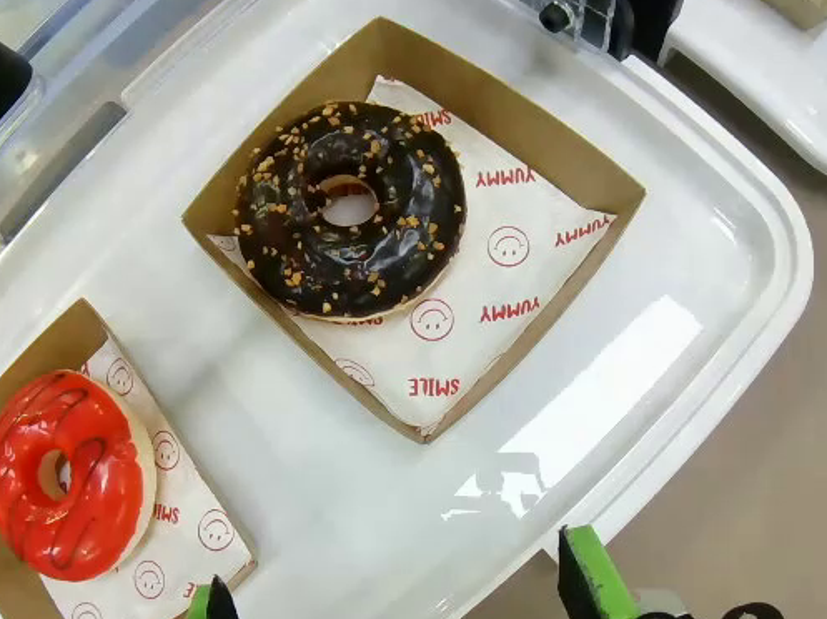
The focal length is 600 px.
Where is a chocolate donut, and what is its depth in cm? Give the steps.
Pixel: (328, 270)
Endpoints: (235, 210), (465, 210)
Apparent span = 465 - 235 = 230 px
Actual span ≈ 9.1 cm
Distance = focal length * actual span / apparent span = 600 * 9.1 / 230 = 23.7 cm
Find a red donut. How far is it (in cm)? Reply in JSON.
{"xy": [74, 534], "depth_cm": 23.9}
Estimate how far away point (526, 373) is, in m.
0.23
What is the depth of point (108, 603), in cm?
25.9
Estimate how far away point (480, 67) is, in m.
0.23
